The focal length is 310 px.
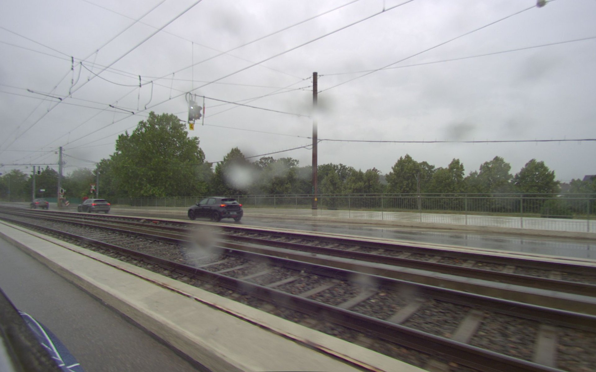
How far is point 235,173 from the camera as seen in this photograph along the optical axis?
62.9m

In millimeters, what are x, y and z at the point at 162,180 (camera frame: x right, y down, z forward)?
(-19178, -666, 45299)

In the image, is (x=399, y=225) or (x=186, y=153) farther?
(x=186, y=153)

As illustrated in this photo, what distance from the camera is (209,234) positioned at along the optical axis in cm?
1194

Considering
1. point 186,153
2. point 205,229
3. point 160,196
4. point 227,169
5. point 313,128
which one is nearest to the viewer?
point 205,229

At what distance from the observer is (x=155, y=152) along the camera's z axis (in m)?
45.9

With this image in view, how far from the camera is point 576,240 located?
1133 cm

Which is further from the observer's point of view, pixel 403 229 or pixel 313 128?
pixel 313 128

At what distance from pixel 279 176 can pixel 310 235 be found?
55694 mm

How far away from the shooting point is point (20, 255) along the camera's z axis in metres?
7.91

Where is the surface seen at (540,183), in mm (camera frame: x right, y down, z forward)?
(51230, -185, 64085)

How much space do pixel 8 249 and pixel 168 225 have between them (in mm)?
6504

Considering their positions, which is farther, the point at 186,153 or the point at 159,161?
the point at 186,153

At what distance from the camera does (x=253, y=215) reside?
1745 centimetres

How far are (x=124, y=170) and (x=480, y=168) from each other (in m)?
69.5

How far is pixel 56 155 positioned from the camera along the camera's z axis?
45375 mm

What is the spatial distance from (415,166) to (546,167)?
89.4 ft

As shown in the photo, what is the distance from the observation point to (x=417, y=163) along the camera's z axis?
65253mm

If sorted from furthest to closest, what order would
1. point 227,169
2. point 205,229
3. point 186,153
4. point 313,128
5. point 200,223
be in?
point 227,169
point 186,153
point 313,128
point 200,223
point 205,229

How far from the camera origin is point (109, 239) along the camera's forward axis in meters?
10.3

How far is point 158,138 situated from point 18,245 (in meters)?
41.9

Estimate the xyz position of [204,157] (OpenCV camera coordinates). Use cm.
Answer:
(-1937, -570, 6747)

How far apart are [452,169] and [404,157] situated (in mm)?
10262
